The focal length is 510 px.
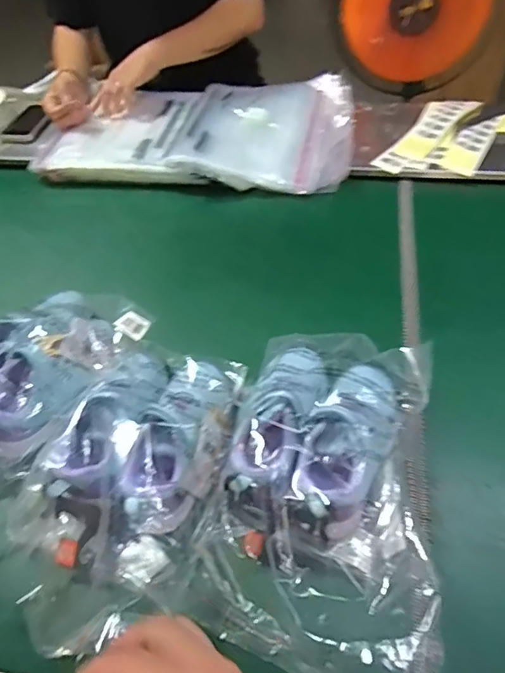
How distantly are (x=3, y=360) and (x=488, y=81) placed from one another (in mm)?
2227

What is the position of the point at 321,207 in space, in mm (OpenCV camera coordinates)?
(113, -210, 827)

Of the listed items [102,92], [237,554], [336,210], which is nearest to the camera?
[237,554]

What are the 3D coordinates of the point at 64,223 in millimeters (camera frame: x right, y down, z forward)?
(-330, -199, 893)

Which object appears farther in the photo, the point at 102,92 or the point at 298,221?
the point at 102,92

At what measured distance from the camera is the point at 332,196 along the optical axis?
32.52 inches

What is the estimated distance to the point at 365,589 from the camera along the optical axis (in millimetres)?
402

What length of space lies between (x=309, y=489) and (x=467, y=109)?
779 mm

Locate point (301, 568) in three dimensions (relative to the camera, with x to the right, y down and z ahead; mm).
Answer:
(40, 191, 416)

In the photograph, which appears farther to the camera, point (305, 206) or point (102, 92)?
point (102, 92)

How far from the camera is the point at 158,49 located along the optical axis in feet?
3.156

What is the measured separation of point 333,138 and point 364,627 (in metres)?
0.749

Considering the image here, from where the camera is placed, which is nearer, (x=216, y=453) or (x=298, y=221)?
(x=216, y=453)

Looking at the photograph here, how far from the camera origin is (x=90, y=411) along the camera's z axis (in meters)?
0.506

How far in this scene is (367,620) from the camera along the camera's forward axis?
0.381 metres

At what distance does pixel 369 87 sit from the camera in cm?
118.4

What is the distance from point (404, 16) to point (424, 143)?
0.288 meters

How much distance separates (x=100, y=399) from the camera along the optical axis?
0.510 meters

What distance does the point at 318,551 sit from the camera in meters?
0.430

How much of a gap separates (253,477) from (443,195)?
0.589 m

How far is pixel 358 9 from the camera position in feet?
3.195

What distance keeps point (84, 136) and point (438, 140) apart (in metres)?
0.626

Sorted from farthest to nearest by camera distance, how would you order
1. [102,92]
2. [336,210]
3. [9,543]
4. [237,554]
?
1. [102,92]
2. [336,210]
3. [9,543]
4. [237,554]
